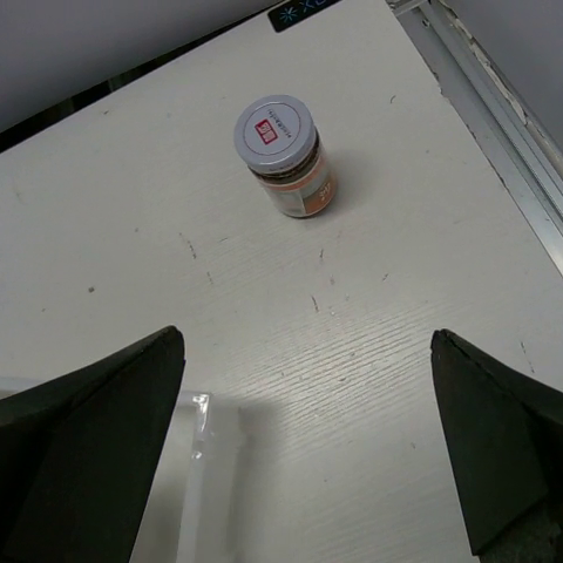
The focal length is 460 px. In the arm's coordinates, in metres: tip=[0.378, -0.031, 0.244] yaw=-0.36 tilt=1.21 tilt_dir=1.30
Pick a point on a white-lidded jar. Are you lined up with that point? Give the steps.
White-lidded jar: pixel (277, 140)
Where the gripper would land if it went straight down: (387, 396)
Offset right in the image ≈ -0.063 m
Offset up in the image ≈ 0.176 m
Image right, in the arm's axes = (cos(yaw), sin(yaw)) = (cos(-0.36), sin(-0.36)) = (0.936, -0.352)
Image up, in the arm's axes = (-sin(yaw), cos(yaw)) = (0.352, 0.936)
Move = offset right × image right + offset up × image up = -0.063 × (0.936, -0.352) + 0.176 × (0.352, 0.936) = (0.003, 0.187) m
Goal = tip + move = (0.378, -0.031) + (0.003, 0.187) = (0.381, 0.156) m
Length of the move = √(0.003² + 0.187²) = 0.187 m
Lined up (within 0.02 m)? 0.187 ≥ 0.02, so no
